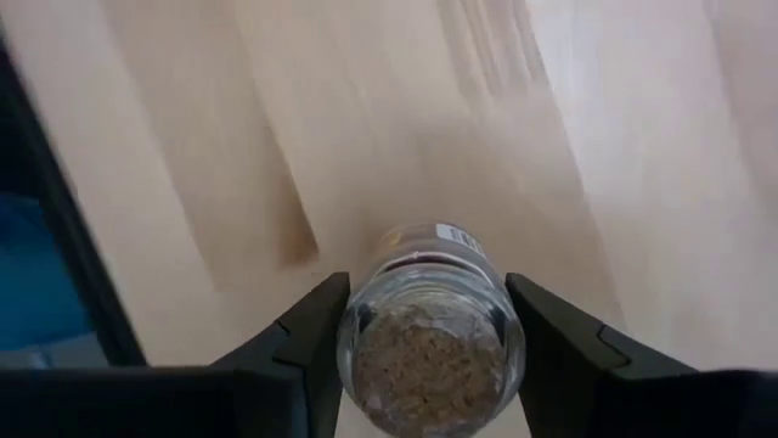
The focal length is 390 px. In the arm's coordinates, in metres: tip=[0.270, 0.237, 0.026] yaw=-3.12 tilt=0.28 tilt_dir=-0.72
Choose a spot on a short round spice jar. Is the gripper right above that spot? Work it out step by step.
Short round spice jar: at (428, 331)
Spot straight below the gripper: (428, 287)
Offset right in the image ≈ 0.004 m
Offset up in the image ≈ 0.005 m, after correcting for the viewing angle (in raw pixels, the point is below the landing spot)
Image right, in the arm's axes = (cos(yaw), sin(yaw)) = (cos(-3.12), sin(-3.12)) = (-1.000, -0.022)
Image up, in the arm's axes = (-sin(yaw), cos(yaw)) = (0.022, -1.000)
Move = offset right · image right + offset up · image up = 0.004 · (-1.000, -0.022) + 0.005 · (0.022, -1.000) = (-0.004, -0.005) m
Target = tip + move = (0.270, 0.237) + (-0.004, -0.005) = (0.266, 0.232) m
Length of the move = √((-0.004)² + (-0.005)²) = 0.006 m
Lined up (within 0.02 m)? 0.006 < 0.02, so yes
